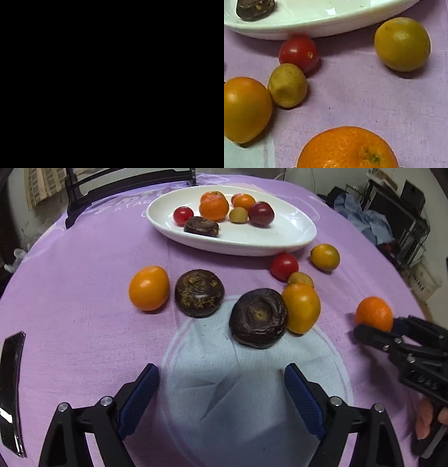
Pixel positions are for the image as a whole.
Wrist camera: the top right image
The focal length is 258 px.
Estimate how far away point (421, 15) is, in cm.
21.6
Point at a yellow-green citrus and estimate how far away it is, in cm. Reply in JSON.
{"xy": [401, 44], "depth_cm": 15.8}
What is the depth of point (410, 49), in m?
0.158
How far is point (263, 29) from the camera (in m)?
0.178
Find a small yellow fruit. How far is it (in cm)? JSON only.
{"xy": [288, 84], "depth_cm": 16.0}
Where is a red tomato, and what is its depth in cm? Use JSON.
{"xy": [299, 53], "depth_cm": 17.5}
